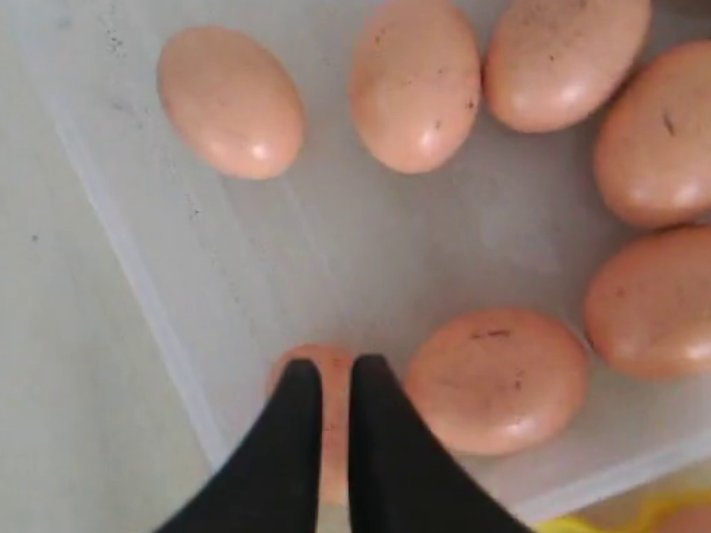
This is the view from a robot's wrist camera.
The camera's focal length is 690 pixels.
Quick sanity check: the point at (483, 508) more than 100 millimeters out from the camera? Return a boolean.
False

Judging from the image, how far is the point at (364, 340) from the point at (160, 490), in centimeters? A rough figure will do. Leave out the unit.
10

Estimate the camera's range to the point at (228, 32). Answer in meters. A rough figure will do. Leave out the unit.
0.22

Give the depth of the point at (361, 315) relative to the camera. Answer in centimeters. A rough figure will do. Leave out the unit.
26

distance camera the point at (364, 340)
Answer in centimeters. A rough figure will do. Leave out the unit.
26

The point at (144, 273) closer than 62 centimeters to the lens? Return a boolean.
True

